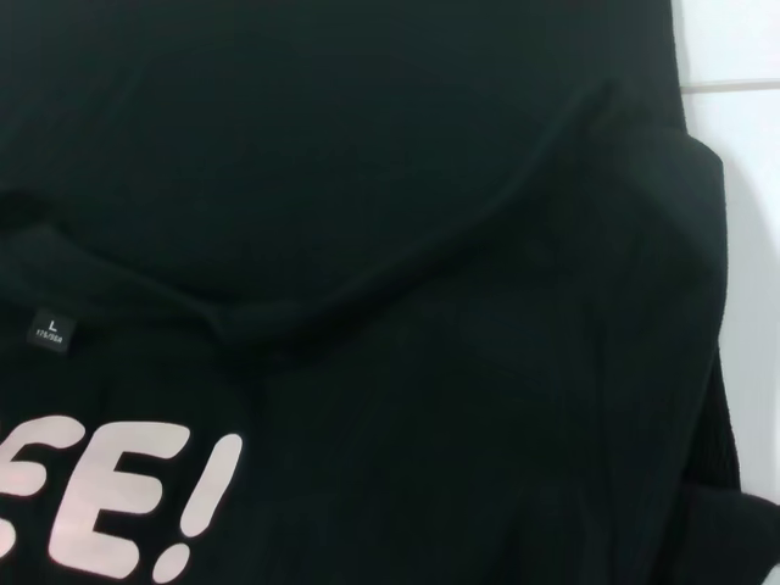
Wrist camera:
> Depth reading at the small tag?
Roughly 29.3 cm
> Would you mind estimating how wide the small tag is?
Roughly 1.3 cm
